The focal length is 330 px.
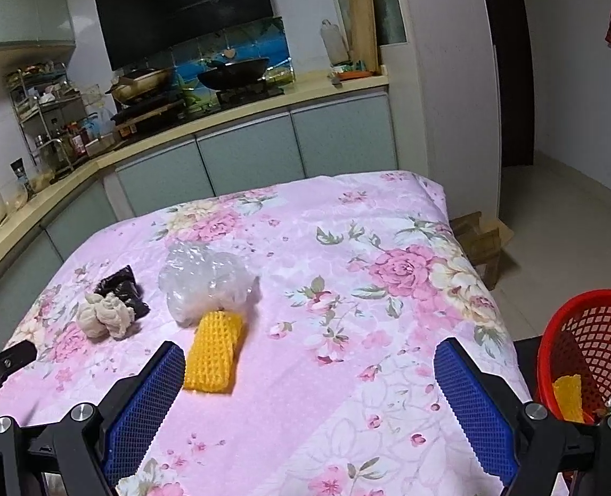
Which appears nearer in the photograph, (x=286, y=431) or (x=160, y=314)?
(x=286, y=431)

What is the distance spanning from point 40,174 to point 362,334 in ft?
4.92

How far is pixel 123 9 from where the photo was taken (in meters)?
1.09

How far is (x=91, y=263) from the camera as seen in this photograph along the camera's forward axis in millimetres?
473

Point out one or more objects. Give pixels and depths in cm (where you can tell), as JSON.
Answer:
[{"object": "crumpled beige rag", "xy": [106, 315], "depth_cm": 30.0}, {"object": "clear plastic bag", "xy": [206, 283]}, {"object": "black wrapper", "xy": [121, 290], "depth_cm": 33.8}, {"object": "yellow foam net", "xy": [212, 357]}]

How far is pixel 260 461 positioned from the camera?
0.600 feet

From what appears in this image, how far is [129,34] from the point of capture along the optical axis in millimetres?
1175

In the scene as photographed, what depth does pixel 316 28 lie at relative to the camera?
1407 millimetres

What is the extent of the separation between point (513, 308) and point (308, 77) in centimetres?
141.1

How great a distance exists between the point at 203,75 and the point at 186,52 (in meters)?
0.40

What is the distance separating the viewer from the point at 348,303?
0.947ft

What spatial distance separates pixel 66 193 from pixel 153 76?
2.040ft

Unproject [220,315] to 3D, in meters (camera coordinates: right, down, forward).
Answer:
(-0.077, 0.061, 0.287)

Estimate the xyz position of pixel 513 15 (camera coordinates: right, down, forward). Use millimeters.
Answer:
(1348, -1538, 1400)

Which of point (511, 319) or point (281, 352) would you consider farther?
point (511, 319)

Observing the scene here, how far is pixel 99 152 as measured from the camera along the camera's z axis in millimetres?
1269

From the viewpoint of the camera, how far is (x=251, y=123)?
3.676 ft

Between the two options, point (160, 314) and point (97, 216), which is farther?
point (97, 216)
